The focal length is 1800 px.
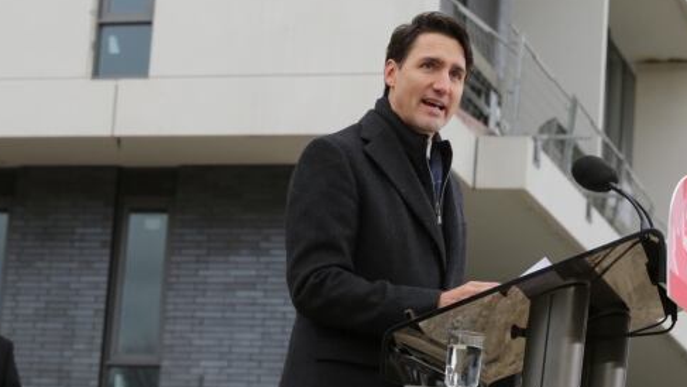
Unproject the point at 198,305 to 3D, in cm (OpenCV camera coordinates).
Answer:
(-137, 106, 1704)

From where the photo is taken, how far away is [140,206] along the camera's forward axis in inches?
697

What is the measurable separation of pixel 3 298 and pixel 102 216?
1.25 metres

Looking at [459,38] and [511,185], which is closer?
[459,38]

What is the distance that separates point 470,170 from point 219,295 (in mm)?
2752

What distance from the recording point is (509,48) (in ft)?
51.8

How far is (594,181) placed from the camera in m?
4.43

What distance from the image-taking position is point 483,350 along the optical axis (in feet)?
12.8

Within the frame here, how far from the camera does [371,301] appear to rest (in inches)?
160

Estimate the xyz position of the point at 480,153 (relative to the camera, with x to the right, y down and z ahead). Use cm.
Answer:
(122, -36, 1612)

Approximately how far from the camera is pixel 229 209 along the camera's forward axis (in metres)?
17.2

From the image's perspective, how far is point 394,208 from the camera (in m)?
4.32

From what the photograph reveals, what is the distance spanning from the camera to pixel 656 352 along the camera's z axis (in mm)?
23168

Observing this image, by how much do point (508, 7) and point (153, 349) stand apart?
596cm

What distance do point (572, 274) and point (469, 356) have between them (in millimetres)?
287

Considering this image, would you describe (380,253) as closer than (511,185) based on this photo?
Yes

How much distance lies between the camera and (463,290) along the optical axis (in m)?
3.90

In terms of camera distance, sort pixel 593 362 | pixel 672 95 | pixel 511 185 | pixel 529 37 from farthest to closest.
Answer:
1. pixel 672 95
2. pixel 529 37
3. pixel 511 185
4. pixel 593 362

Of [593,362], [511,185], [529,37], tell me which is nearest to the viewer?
[593,362]

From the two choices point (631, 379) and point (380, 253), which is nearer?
point (380, 253)

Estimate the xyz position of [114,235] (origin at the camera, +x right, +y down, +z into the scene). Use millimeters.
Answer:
(-2229, 406, 17610)

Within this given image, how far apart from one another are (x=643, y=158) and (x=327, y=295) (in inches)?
875

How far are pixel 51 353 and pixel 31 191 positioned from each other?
1.68 meters
